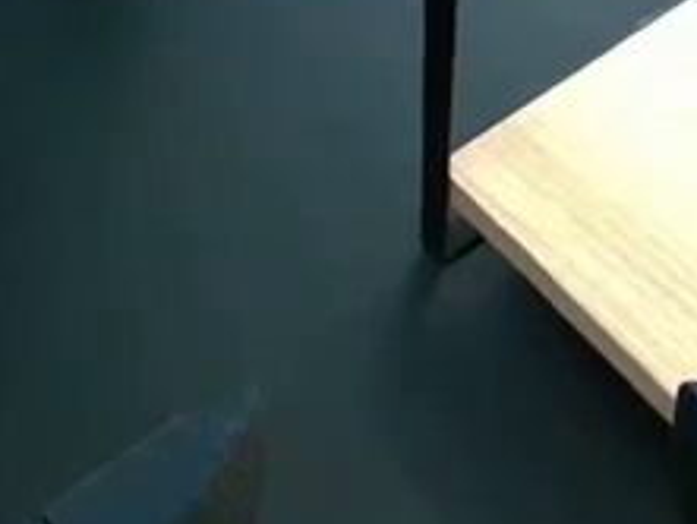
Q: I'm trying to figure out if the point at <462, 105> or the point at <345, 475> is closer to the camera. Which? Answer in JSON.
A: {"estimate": "point at <345, 475>"}
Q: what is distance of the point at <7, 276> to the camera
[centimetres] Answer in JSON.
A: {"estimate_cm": 33.9}
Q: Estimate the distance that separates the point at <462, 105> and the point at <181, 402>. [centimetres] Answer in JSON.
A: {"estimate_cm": 14.4}
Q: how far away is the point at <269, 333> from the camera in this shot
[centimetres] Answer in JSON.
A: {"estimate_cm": 32.4}
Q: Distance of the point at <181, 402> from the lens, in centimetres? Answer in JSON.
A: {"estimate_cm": 31.3}
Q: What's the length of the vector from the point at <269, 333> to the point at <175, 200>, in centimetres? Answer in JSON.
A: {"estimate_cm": 6.2}
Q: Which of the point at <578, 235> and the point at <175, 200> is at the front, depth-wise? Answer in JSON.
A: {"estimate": "point at <578, 235>"}
